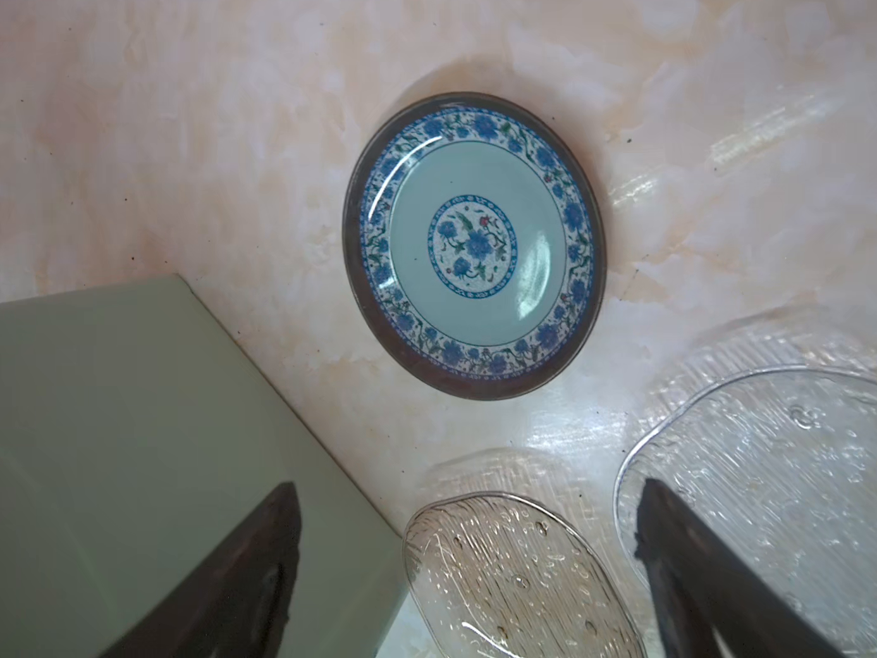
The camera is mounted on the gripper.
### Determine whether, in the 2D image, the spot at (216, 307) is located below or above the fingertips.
above

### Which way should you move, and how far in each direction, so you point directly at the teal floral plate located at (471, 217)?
0.003 meters to the right, 0.006 meters up

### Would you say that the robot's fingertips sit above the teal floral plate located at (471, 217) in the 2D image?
no

